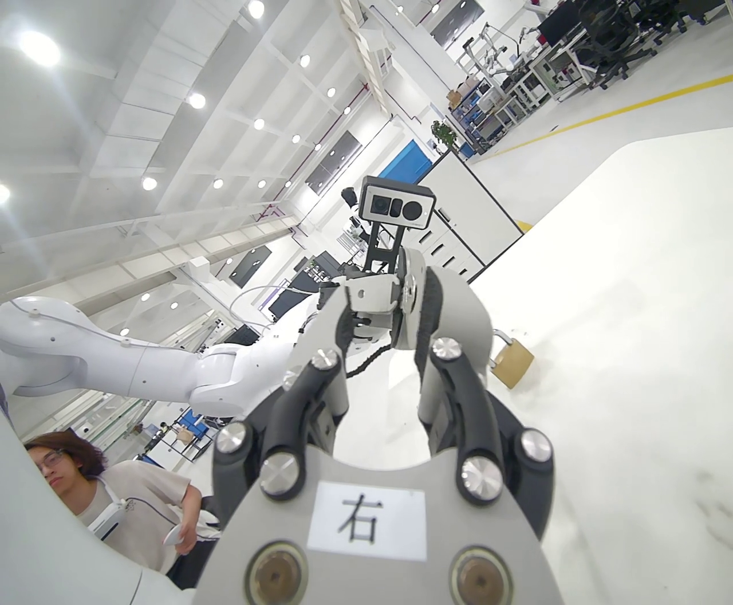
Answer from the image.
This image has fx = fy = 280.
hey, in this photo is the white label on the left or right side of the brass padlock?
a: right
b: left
b: left
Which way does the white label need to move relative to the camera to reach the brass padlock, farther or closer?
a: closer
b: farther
b: farther
